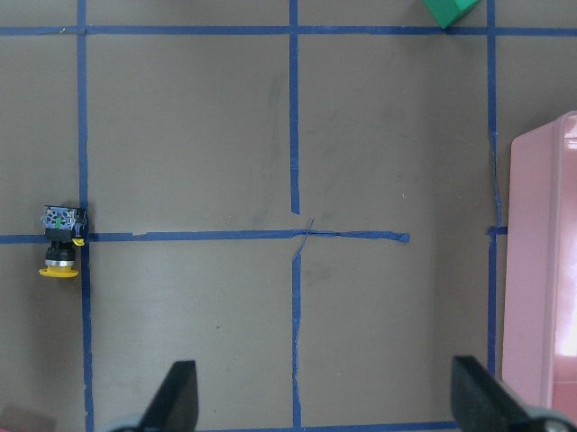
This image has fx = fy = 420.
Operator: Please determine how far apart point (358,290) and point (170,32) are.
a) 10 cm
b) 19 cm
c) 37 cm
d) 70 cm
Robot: c
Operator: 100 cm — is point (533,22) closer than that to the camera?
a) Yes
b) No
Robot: a
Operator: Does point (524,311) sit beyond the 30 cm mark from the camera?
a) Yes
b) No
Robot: a
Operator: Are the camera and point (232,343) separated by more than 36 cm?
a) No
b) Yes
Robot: b
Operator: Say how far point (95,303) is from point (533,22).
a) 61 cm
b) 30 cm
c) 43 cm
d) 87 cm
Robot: a
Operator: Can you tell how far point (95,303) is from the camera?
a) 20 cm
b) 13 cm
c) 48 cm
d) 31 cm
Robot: c
